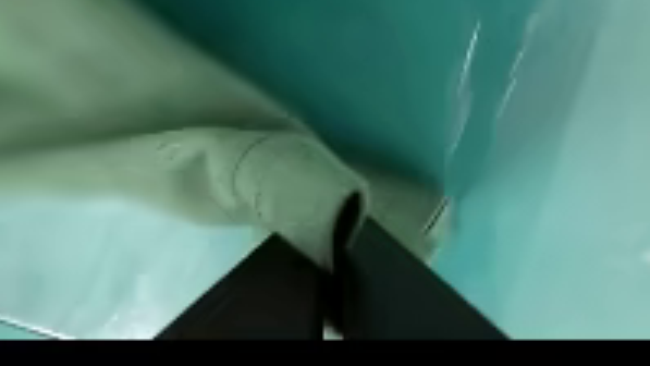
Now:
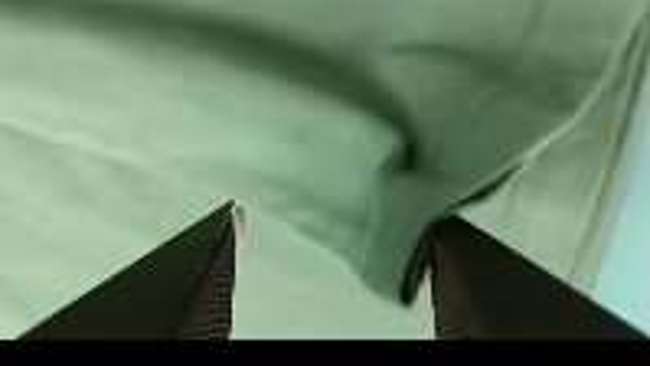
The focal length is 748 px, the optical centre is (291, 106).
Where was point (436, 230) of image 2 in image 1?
on the gripper
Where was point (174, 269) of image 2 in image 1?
on the gripper
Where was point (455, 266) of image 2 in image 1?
on the gripper
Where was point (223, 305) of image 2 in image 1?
on the gripper
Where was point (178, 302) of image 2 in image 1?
on the gripper
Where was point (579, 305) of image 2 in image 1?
on the gripper
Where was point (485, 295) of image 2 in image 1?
on the gripper
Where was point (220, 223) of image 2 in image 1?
on the gripper
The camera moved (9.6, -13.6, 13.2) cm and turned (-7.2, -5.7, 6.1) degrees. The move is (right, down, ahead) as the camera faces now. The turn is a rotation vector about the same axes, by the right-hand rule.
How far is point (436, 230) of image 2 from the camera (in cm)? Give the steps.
In image 1: it moves with the camera, so can't triangulate
Depth by eye: about 14.9 cm
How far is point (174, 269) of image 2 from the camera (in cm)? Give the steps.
In image 1: it moves with the camera, so can't triangulate
Depth by eye: about 12.9 cm
